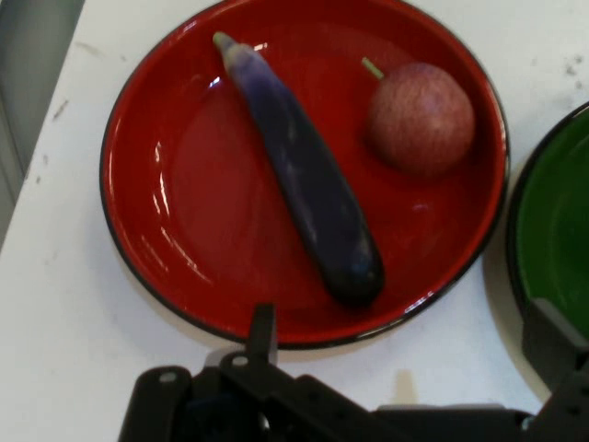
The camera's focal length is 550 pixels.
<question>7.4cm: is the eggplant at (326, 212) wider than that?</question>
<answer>no</answer>
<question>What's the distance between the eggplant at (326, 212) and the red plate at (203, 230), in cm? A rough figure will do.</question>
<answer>9cm</answer>
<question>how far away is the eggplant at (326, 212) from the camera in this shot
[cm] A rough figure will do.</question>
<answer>31cm</answer>
